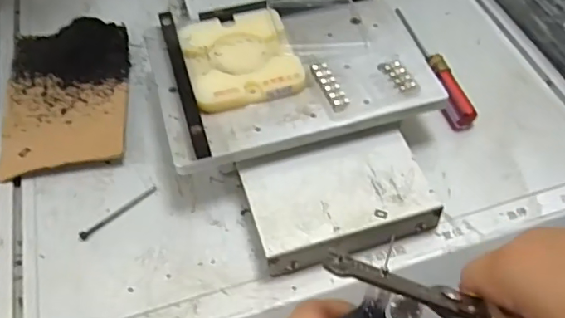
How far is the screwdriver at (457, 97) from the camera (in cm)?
43.7
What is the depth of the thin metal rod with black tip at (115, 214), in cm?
36.0
